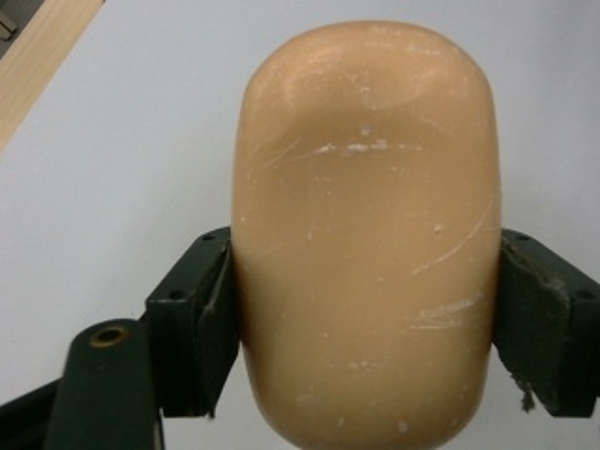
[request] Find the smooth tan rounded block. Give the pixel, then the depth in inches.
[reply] (366, 233), 3.1 inches
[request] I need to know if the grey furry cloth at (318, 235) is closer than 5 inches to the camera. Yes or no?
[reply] grey furry cloth not found
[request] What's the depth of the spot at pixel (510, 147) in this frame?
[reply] 9.0 inches
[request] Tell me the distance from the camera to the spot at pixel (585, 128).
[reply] 8.7 inches
